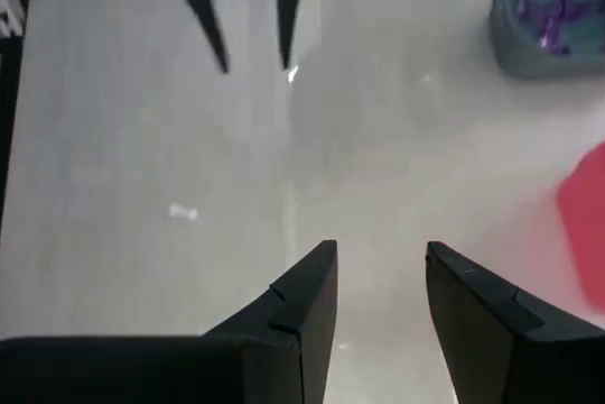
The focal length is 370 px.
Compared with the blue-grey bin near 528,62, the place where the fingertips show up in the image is lower.
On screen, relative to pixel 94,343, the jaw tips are higher.
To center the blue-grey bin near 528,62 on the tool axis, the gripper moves 13.1 cm to the right and 5.9 cm up.
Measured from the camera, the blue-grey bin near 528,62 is 30.0 cm away.
